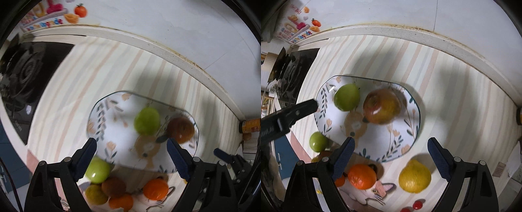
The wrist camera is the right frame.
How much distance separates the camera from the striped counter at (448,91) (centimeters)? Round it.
Approx. 19 centimeters.
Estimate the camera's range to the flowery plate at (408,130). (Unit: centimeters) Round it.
Approx. 19 centimeters.
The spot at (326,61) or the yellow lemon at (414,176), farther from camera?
The spot at (326,61).
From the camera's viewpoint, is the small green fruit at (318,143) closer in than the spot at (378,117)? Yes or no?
No.
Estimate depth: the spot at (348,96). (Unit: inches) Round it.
Approx. 7 inches.
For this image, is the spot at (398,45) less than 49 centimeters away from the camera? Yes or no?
Yes.
